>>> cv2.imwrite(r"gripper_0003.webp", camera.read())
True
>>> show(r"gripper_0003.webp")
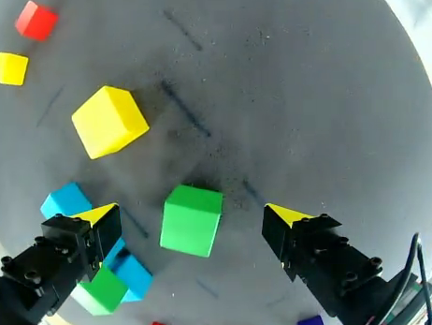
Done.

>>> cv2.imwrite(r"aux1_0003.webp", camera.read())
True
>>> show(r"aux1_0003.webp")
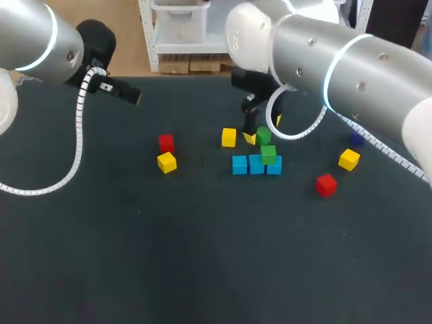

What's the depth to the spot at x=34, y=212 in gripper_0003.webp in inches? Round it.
6
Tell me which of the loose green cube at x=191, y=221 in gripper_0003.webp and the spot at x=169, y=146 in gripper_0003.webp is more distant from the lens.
spot at x=169, y=146 in gripper_0003.webp
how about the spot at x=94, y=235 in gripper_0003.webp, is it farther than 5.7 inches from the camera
No.
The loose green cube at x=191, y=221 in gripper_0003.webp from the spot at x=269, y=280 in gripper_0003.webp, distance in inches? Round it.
4
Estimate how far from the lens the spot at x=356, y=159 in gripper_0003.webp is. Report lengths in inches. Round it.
5
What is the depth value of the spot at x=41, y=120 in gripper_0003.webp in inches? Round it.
5
